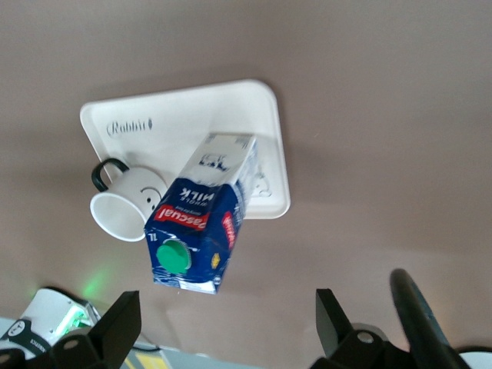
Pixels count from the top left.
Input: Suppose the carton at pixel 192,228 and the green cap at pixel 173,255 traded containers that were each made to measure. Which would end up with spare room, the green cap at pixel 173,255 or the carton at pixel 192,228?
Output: the green cap
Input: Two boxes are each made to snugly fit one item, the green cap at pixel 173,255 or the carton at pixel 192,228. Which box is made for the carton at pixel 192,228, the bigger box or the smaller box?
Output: the bigger box
